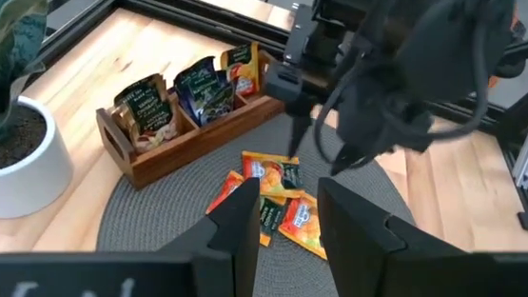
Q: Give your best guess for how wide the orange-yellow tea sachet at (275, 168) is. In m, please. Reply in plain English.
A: The breadth of the orange-yellow tea sachet at (275, 168) is about 0.074m.
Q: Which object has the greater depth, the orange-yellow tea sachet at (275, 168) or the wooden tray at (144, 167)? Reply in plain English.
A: Looking at the orange-yellow tea sachet at (275, 168) and the wooden tray at (144, 167), the one further back is the orange-yellow tea sachet.
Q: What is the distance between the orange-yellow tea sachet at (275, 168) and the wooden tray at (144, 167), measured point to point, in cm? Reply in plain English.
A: The Euclidean distance from the orange-yellow tea sachet at (275, 168) to the wooden tray at (144, 167) measures 15.9cm.
